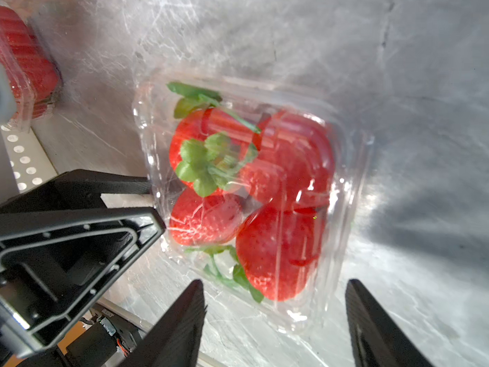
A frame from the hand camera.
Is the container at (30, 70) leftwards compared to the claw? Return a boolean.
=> true
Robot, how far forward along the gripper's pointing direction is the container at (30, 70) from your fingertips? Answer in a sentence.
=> Ignoring sideways offset, the container at (30, 70) is ahead of the fingertips along the gripper's pointing direction by 14.4 centimetres.
